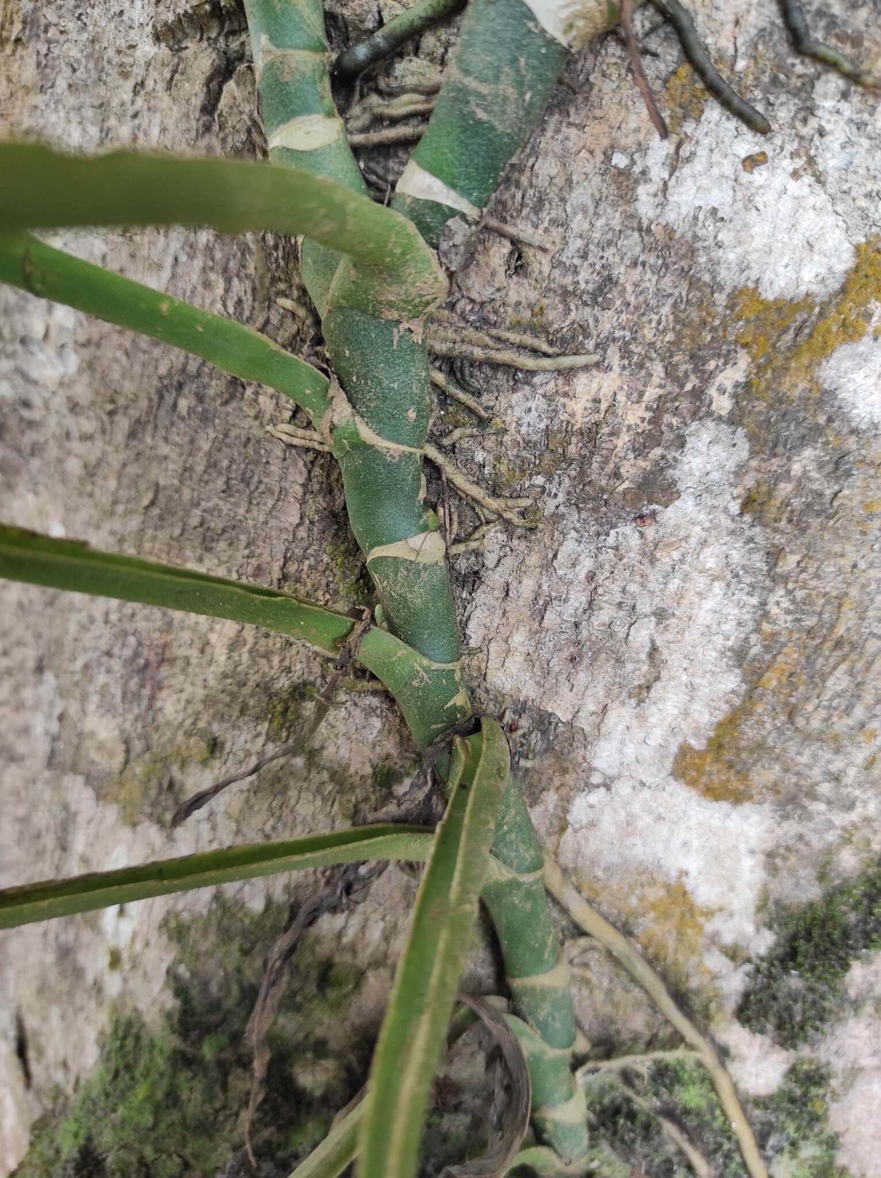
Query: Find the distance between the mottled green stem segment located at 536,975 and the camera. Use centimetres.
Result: 27.8
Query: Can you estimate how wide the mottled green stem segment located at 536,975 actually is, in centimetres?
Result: 1.9
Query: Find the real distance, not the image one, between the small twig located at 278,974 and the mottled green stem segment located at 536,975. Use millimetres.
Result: 80
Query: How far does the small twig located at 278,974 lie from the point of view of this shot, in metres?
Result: 0.272
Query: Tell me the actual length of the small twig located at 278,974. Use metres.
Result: 0.095
